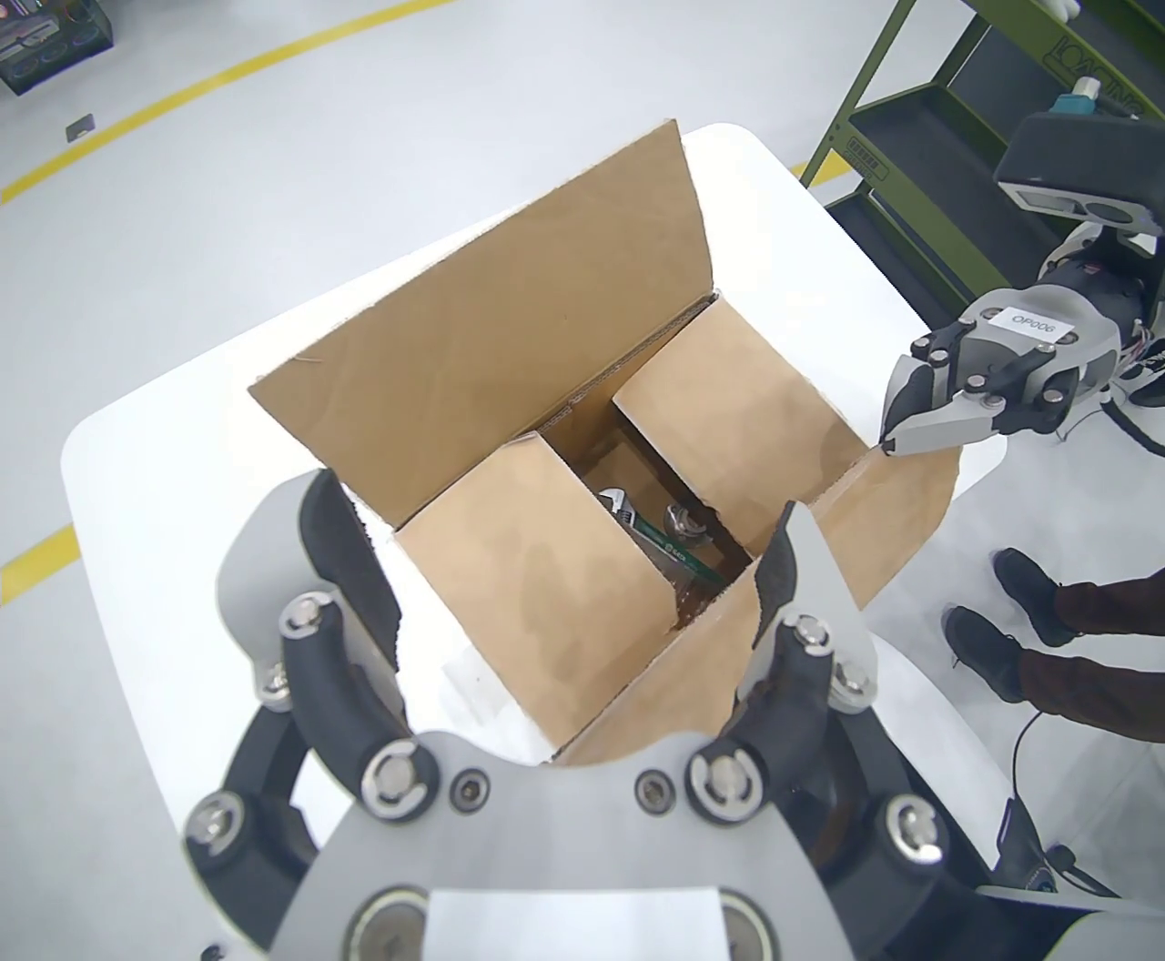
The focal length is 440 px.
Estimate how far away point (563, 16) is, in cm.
154.5
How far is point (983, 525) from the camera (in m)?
1.092
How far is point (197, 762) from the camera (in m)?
0.389
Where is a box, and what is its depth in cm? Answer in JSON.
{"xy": [572, 355], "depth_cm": 30.0}
